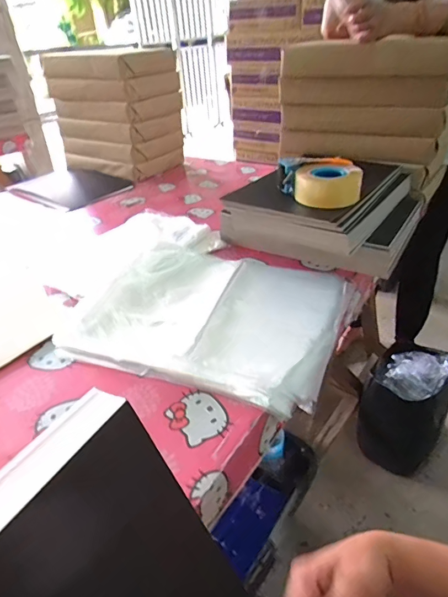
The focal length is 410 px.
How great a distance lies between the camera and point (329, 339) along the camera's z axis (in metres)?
0.657

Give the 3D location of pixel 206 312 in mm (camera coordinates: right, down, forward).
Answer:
(-30, 25, 712)

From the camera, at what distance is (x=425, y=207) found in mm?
1108

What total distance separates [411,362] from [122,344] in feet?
3.092

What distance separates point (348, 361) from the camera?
1.837 meters

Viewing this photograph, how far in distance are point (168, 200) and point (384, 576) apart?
1073mm

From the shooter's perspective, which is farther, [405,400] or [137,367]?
[405,400]

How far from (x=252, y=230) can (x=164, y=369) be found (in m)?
0.380

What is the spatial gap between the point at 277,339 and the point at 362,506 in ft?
2.939

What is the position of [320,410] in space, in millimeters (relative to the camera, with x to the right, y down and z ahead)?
(301, 348, 1276)

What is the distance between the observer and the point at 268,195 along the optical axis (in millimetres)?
849

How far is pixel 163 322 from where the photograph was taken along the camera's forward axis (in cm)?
69.0

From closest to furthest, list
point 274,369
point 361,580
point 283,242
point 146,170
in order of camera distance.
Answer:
point 361,580 → point 274,369 → point 283,242 → point 146,170

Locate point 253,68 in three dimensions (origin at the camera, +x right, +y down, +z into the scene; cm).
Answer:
(13.6, -106.3, 189.1)

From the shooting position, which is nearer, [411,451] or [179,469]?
[179,469]

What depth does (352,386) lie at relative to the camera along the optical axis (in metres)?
1.327

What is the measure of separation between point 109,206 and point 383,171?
0.748 m

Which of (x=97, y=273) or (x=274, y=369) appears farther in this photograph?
(x=97, y=273)

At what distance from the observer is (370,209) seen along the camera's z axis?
3.319ft

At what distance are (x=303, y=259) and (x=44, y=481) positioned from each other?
67.1 cm

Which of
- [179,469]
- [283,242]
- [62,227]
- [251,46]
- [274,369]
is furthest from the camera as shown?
[251,46]

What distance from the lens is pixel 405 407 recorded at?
1.207 metres

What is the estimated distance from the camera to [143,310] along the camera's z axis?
0.724 m
